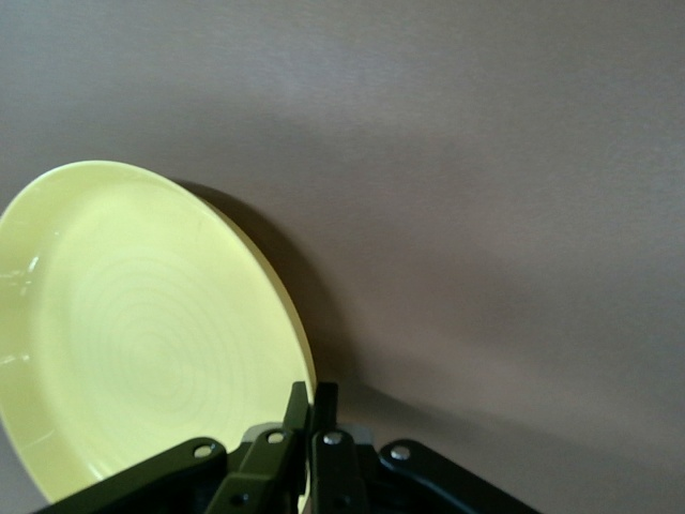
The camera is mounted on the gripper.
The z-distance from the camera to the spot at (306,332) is 163 mm.
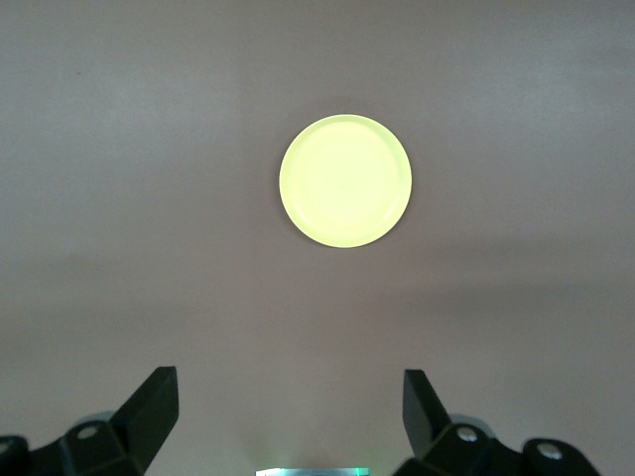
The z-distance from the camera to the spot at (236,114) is 534 mm.
